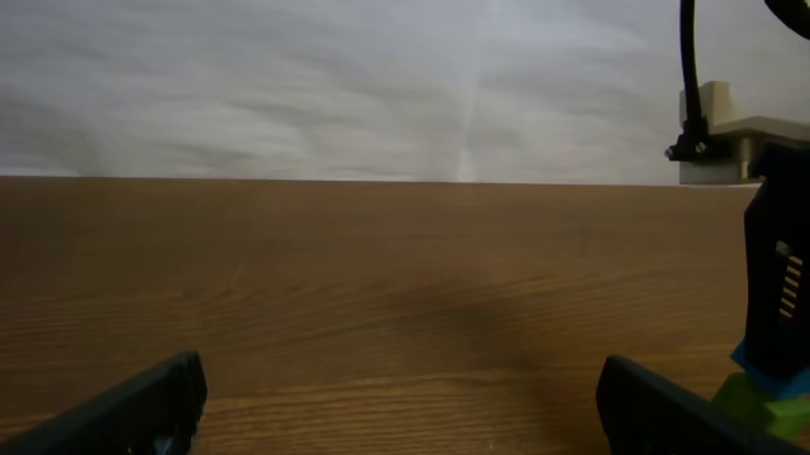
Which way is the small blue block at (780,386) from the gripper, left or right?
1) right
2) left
1)
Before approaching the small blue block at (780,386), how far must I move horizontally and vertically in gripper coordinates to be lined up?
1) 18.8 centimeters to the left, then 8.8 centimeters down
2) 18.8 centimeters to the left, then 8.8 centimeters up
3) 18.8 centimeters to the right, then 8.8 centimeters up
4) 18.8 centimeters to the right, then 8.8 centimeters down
4)
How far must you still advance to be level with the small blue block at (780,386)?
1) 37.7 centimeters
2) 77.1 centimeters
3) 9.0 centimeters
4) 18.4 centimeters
3)
